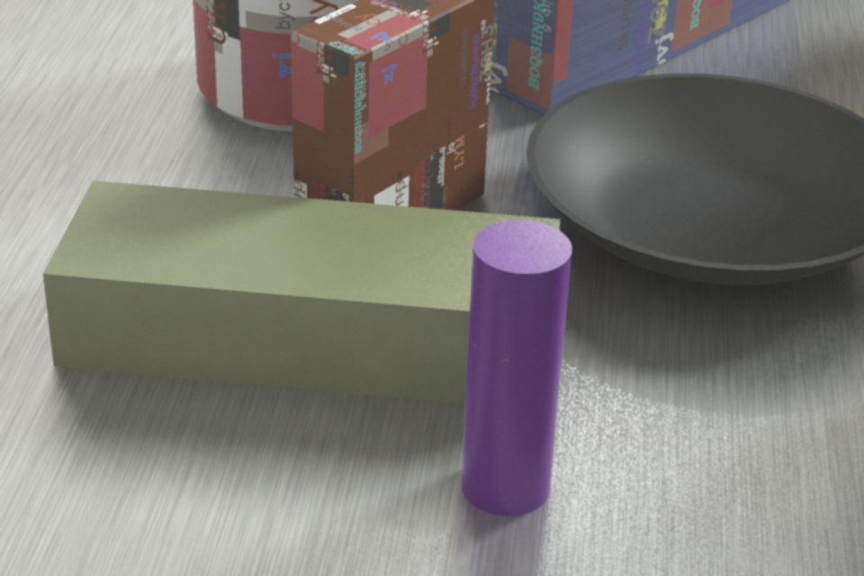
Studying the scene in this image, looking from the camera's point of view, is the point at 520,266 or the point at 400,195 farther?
the point at 400,195

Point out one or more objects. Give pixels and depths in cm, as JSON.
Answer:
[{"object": "bowl", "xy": [706, 175], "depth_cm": 66.5}, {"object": "cylinder", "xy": [514, 364], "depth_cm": 47.7}]

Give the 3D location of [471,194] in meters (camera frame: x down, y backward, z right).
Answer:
(-0.035, -0.649, 0.015)

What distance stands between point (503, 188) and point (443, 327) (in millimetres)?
138

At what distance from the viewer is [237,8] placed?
2.172 ft

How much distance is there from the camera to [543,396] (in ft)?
1.59

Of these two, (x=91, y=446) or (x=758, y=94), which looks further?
(x=758, y=94)

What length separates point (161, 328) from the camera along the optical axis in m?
0.55

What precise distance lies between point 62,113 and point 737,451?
31.7 centimetres

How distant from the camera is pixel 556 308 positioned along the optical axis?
47.1 cm

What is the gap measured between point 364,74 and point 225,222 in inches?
2.62

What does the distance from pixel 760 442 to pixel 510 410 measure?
9.7 cm

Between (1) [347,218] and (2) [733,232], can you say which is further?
(2) [733,232]

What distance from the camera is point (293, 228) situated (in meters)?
0.57

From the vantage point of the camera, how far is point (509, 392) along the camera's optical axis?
1.582 ft

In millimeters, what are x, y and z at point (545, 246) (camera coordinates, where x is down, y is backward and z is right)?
(-11, -471, 31)

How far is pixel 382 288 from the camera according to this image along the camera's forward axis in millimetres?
539

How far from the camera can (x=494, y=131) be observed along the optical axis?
0.70 m
